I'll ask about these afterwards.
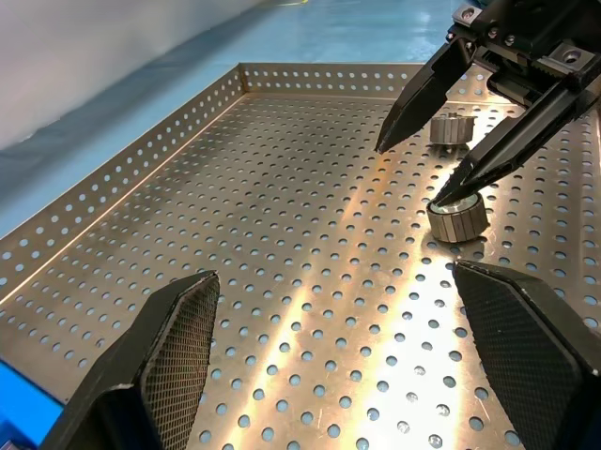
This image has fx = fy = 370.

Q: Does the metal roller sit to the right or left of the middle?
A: right
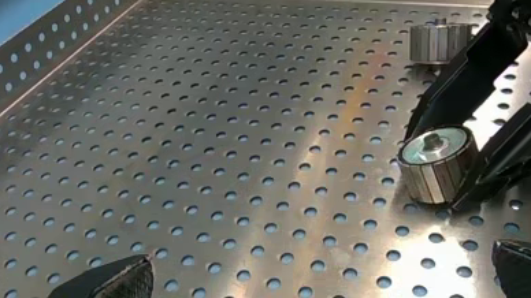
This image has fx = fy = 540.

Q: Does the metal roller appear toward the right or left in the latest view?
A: right
